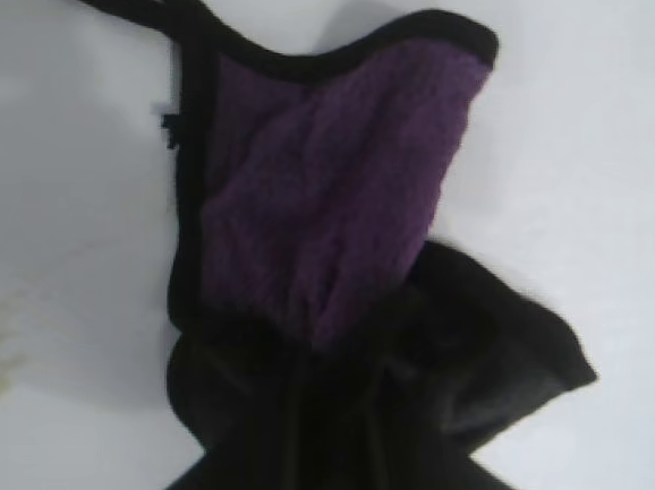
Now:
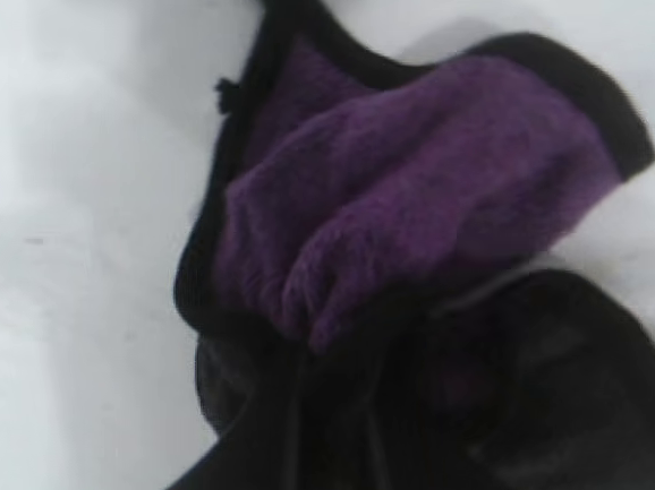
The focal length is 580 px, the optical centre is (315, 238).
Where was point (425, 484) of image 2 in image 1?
on the gripper
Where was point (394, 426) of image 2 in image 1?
on the gripper
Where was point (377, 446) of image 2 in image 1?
on the gripper
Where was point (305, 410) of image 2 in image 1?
on the gripper
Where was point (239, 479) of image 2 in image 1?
on the gripper
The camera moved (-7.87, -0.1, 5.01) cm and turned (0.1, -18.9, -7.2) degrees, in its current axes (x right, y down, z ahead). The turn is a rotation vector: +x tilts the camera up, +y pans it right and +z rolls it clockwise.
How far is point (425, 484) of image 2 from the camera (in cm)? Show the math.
Match in image 1: it moves with the camera, so can't triangulate
Depth: about 7.0 cm
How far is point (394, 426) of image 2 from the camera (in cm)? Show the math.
Match in image 1: it moves with the camera, so can't triangulate
Depth: about 8.5 cm
